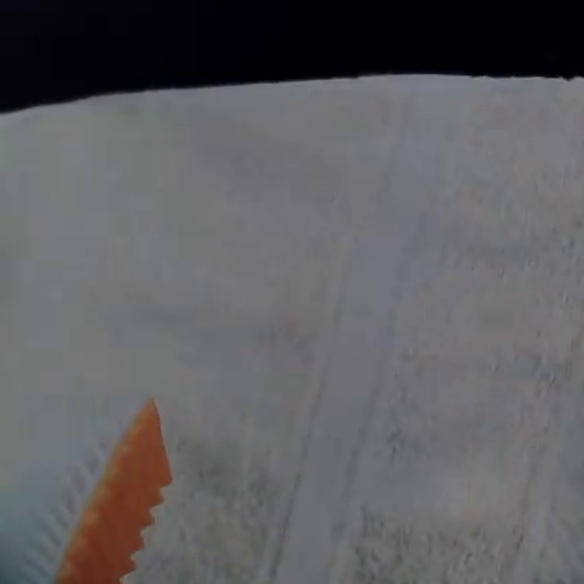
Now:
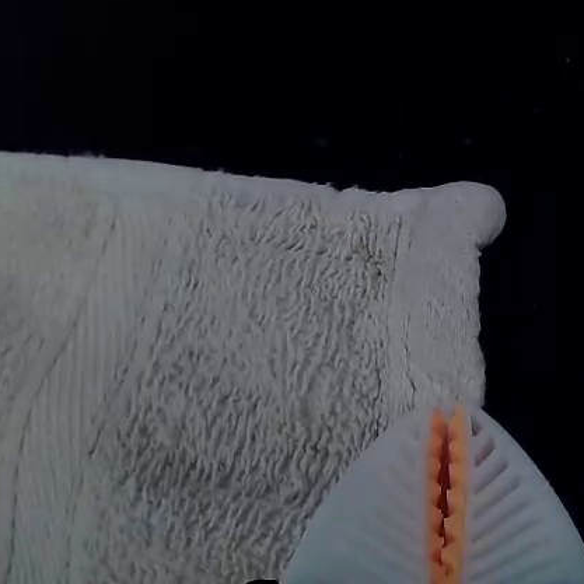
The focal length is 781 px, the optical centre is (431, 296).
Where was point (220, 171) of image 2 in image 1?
[485, 76]
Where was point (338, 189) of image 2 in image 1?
[568, 79]
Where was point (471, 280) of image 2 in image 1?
out of view
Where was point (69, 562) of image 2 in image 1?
[392, 338]
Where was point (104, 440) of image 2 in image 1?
[419, 248]
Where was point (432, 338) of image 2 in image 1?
out of view
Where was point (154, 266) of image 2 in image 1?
[445, 137]
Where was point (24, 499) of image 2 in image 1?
[349, 304]
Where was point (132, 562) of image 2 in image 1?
[447, 323]
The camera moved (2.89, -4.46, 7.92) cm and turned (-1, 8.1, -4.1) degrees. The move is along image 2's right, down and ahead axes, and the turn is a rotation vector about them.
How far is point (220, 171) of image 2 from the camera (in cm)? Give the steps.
Same point in image 1: (485, 76)
Lens distortion: too large to triangulate
Depth by eye ≈ 14.2 cm
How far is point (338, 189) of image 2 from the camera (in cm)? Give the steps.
Same point in image 1: (568, 79)
Lens distortion: too large to triangulate
Depth by eye ≈ 13.4 cm
